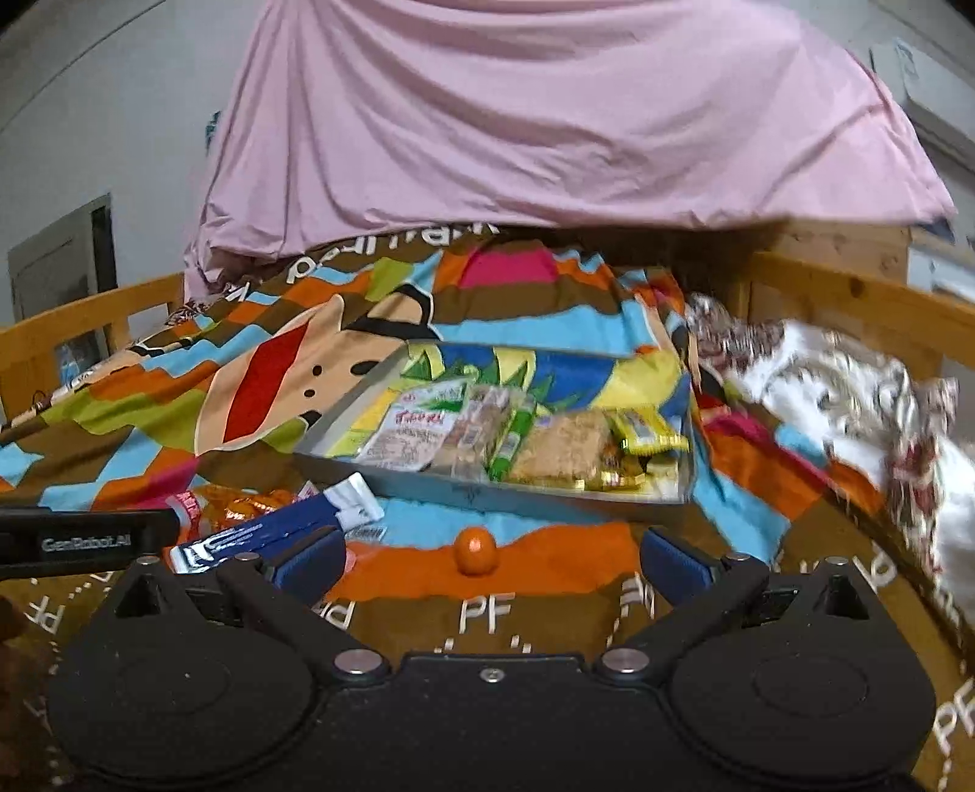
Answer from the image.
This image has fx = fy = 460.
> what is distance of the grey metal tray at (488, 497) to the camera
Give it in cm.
~34.7 cm
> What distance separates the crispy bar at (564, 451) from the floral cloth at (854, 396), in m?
~0.289 m
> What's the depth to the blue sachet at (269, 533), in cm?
~30.2 cm
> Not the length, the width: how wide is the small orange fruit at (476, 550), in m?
~0.030 m
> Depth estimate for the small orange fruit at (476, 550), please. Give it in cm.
~29.4 cm
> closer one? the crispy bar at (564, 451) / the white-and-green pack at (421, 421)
the crispy bar
